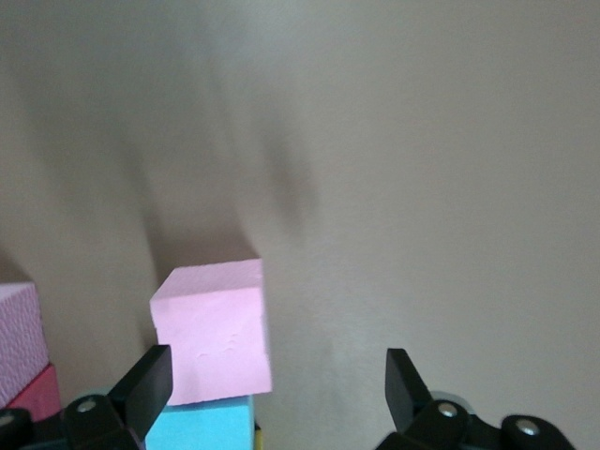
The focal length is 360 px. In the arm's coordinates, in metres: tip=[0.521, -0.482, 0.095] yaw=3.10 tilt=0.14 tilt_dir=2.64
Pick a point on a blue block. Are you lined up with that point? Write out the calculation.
Blue block: at (219, 424)
Spot straight below the gripper: (271, 296)
Offset right in the image ≈ -0.034 m
Offset up in the image ≈ -0.051 m
Image right, in the arm's axes = (cos(yaw), sin(yaw)) = (cos(3.10), sin(3.10)) = (-0.999, 0.042)
Image up, in the arm's axes = (-sin(yaw), cos(yaw)) = (-0.042, -0.999)
Move = offset right * image right + offset up * image up = -0.034 * (-0.999, 0.042) + (-0.051) * (-0.042, -0.999) = (0.036, 0.050) m
Goal = tip + move = (0.521, -0.482) + (0.036, 0.050) = (0.557, -0.432) m
Distance to move = sqrt(0.036^2 + 0.050^2) = 0.062 m
Lined up (within 0.02 m)? 0.062 >= 0.02, so no
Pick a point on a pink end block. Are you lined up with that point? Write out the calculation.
Pink end block: at (207, 308)
Spot straight below the gripper: (271, 296)
Offset right in the image ≈ -0.036 m
Offset up in the image ≈ 0.017 m (measured parallel to the ground, though from here the point appears below the landing spot)
Image right, in the arm's axes = (cos(yaw), sin(yaw)) = (cos(3.10), sin(3.10)) = (-0.999, 0.042)
Image up, in the arm's axes = (-sin(yaw), cos(yaw)) = (-0.042, -0.999)
Move = offset right * image right + offset up * image up = -0.036 * (-0.999, 0.042) + 0.017 * (-0.042, -0.999) = (0.035, -0.018) m
Goal = tip + move = (0.521, -0.482) + (0.035, -0.018) = (0.556, -0.500) m
Distance to move = sqrt(0.035^2 + (-0.018)^2) = 0.039 m
Lined up (within 0.02 m)? 0.039 >= 0.02, so no
